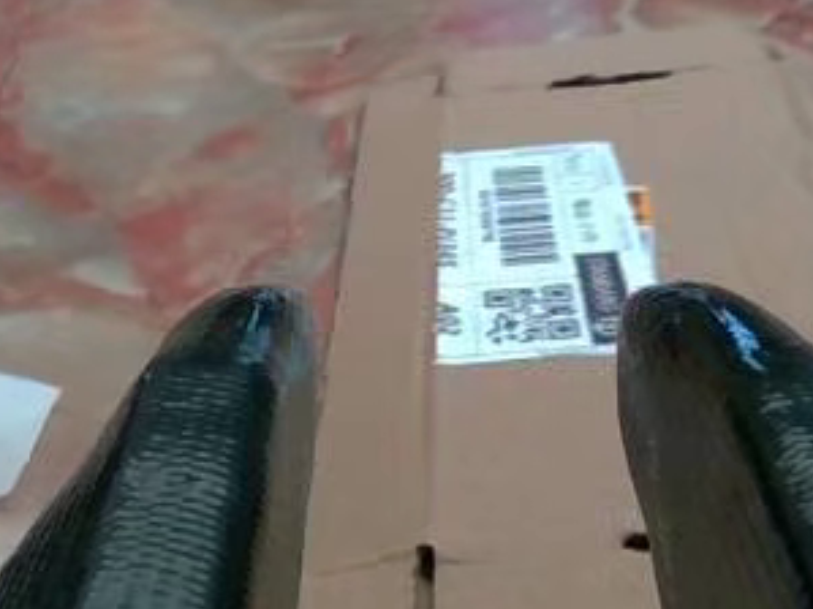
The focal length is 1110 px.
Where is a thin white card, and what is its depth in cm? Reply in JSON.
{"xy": [545, 251], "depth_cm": 26.9}
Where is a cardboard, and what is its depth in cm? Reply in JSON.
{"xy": [477, 523], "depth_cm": 19.6}
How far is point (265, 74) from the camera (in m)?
0.426
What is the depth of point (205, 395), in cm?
7.3
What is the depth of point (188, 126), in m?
0.391
